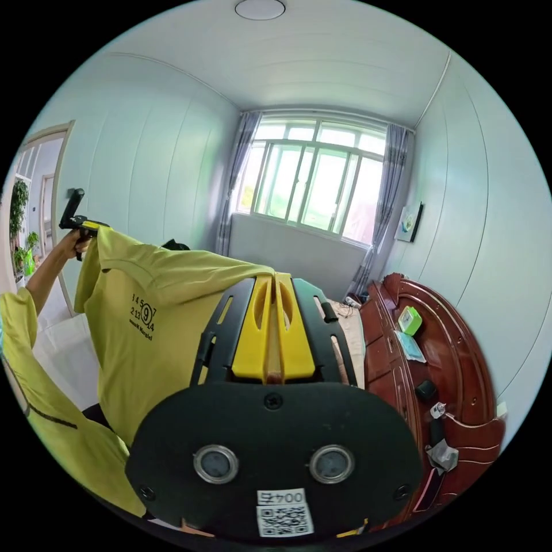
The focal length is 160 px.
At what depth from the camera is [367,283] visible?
2.237 m

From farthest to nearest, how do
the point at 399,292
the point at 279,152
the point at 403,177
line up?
the point at 279,152
the point at 403,177
the point at 399,292

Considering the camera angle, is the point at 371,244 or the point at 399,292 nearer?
the point at 399,292

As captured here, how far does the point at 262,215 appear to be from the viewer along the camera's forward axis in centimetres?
275.3

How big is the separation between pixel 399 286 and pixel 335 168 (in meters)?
2.011

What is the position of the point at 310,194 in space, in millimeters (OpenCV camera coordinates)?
(586, -1413, 2378)

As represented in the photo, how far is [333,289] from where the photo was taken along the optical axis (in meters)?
2.551

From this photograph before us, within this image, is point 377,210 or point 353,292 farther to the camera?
point 353,292

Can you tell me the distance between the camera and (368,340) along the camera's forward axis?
116.2 cm

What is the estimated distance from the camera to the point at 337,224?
2.337m

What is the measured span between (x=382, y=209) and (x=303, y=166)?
1.432 m

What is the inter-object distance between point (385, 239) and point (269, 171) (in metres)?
2.268

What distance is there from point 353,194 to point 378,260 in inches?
42.35

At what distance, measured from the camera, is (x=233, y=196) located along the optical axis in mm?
2787

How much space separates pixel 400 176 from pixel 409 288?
5.674 feet

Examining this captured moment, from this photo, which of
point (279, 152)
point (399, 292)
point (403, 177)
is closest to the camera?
point (399, 292)

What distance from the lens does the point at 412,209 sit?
1427 millimetres

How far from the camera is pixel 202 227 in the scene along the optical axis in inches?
110.25

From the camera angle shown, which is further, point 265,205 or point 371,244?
point 265,205

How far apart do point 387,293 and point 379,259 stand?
80.4cm

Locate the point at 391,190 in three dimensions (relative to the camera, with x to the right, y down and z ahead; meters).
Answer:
(1.661, -1.281, 1.707)

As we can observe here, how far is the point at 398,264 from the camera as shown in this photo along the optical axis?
5.394 feet

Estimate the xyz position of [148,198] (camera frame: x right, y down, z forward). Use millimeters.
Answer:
(-1794, -1170, 1666)
